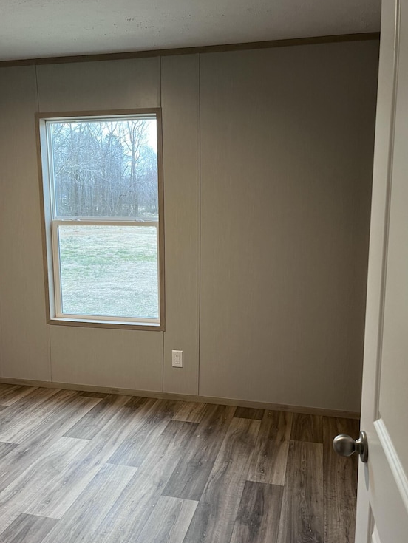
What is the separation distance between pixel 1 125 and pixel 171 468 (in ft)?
8.90

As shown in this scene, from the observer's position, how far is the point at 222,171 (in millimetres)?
3148

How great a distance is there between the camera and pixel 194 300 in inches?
131

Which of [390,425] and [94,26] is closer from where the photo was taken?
[390,425]

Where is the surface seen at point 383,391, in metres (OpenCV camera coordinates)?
(0.35, 0.23, 0.90)

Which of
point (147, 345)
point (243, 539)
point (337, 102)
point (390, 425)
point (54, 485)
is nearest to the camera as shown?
point (390, 425)

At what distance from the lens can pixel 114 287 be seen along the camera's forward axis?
3.58m

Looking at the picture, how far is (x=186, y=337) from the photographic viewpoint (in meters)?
3.38

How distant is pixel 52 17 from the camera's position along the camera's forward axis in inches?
101

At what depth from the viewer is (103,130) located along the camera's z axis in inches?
134

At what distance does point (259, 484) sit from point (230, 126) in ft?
7.17

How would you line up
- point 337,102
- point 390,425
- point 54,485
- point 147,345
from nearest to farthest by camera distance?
point 390,425, point 54,485, point 337,102, point 147,345

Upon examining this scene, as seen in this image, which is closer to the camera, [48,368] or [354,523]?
[354,523]

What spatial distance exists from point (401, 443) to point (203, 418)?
8.32ft

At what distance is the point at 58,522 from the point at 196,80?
270cm

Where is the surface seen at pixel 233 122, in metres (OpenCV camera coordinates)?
(0.20, -1.00, 3.10)

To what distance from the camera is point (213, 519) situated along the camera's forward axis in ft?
7.08

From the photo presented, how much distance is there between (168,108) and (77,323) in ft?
5.68

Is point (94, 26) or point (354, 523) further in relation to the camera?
point (94, 26)

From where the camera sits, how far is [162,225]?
10.8 ft

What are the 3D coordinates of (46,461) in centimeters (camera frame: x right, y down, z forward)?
(-89, 108, 265)

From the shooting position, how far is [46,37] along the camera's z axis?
9.46 ft

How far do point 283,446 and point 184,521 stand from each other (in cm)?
87
